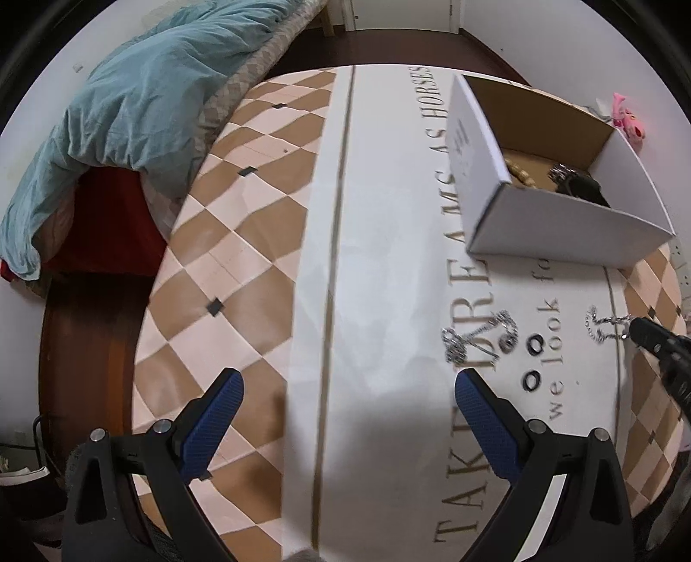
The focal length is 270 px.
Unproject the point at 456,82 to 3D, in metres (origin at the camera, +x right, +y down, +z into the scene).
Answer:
(0.077, -0.148, 0.129)

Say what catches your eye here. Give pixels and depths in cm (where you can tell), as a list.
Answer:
- teal blanket [129,108]
- tan checkered cloth [225,268]: 17.7 cm
- white printed runner [380,259]: 16.6 cm

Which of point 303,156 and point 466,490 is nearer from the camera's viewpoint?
point 466,490

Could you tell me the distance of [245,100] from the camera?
26.3 centimetres

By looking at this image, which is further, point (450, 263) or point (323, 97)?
point (323, 97)

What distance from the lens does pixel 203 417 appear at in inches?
2.88

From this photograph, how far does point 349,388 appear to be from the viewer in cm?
14.2

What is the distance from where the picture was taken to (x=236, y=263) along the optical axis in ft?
0.581

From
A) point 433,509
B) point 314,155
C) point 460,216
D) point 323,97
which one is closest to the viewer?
point 433,509

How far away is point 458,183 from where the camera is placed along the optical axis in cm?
16.8

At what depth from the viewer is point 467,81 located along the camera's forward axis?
5.29 inches

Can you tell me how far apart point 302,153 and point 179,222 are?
12.9 cm

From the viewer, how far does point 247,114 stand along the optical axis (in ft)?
0.809

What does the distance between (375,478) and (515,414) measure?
9.2cm

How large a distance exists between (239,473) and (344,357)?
10.4 centimetres

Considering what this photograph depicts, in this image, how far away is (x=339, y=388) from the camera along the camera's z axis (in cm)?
14.3

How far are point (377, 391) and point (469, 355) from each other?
5.7cm

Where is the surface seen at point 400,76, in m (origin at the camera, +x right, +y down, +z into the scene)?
(0.067, -0.272, 0.244)
